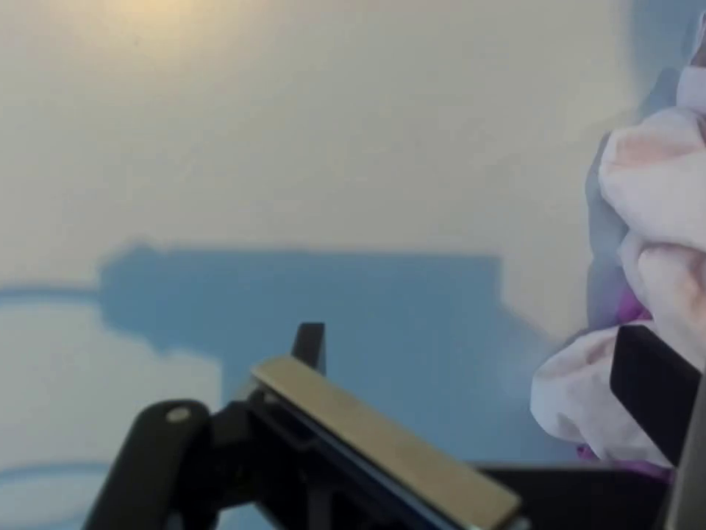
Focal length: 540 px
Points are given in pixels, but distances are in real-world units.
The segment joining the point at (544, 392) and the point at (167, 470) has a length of 239 mm.
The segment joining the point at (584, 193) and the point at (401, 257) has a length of 104 mm.
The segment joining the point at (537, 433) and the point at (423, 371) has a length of 87 mm.
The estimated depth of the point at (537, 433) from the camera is 318 mm.
